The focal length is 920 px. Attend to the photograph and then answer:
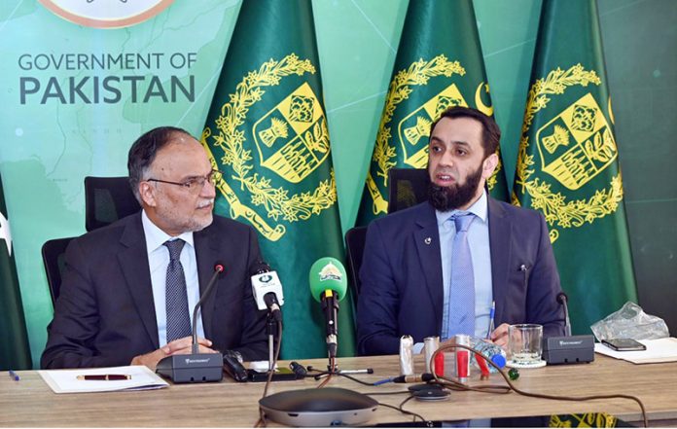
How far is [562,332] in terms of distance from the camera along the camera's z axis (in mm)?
3670

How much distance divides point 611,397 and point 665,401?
6.8 inches

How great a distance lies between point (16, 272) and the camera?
4.67m

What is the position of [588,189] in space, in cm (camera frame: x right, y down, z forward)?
(136, -14, 500)

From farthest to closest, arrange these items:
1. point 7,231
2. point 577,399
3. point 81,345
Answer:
point 7,231 → point 81,345 → point 577,399

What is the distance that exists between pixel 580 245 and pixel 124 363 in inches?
107

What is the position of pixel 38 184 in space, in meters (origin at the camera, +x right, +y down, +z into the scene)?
(-1.61, -0.16, 4.96)

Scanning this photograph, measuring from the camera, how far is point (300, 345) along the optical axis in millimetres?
4754

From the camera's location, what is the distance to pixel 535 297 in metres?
3.82

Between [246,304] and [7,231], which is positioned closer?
[246,304]

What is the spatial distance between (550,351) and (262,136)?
7.27 feet

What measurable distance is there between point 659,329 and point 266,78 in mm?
2313

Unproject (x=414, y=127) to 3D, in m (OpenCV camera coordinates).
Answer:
(0.41, -0.47, 4.98)

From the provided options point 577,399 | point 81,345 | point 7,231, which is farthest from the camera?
point 7,231

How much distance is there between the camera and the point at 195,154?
3643 millimetres

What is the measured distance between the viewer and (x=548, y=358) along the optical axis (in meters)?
3.09

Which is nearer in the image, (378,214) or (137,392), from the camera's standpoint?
(137,392)

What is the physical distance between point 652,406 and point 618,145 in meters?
3.24

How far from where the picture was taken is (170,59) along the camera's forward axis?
5.11 meters

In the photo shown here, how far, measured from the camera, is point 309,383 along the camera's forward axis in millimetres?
2775

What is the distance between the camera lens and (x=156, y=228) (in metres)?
3.65

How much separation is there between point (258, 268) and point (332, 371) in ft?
1.40

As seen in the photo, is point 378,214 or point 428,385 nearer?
point 428,385
